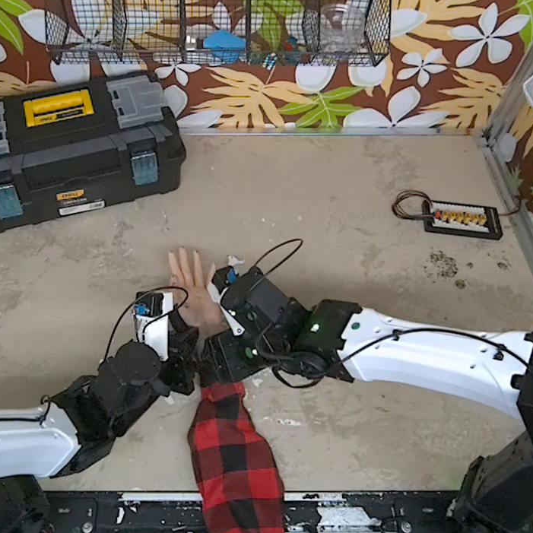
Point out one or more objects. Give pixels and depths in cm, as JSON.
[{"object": "black power strip with cable", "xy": [463, 220], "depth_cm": 107.0}, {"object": "blue item in black basket", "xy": [226, 47], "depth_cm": 95.8}, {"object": "black wire basket", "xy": [134, 3], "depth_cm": 99.5}]
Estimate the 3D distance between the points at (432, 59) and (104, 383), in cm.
89.9
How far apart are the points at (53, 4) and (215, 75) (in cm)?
35.1
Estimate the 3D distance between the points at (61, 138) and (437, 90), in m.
0.789
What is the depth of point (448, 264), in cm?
102.8
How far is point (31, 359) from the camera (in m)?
0.912
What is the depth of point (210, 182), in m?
1.157
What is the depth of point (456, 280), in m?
1.008
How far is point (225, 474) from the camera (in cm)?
78.4
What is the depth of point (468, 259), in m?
1.032
